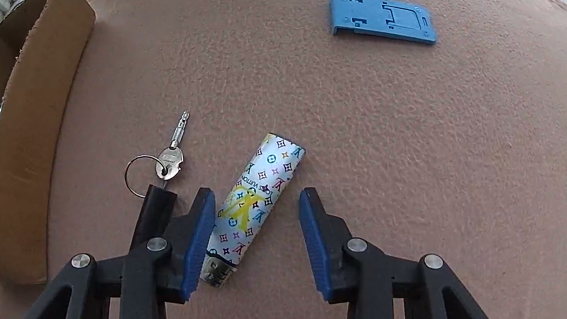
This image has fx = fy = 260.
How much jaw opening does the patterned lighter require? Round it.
about 2 centimetres
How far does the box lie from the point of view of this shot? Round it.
about 16 centimetres
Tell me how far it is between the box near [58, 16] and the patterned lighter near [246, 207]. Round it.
about 21 centimetres
